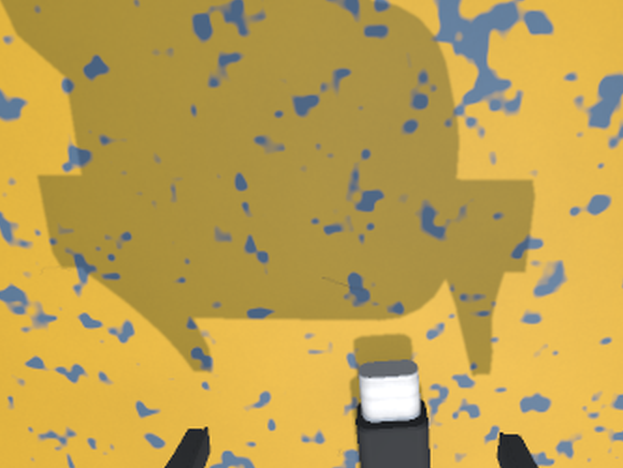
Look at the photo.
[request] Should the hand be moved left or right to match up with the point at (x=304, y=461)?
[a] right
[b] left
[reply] b
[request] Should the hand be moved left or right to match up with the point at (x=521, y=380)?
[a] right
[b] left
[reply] a
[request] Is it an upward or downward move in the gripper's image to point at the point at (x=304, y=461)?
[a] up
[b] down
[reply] b
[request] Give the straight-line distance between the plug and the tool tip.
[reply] 12 millimetres
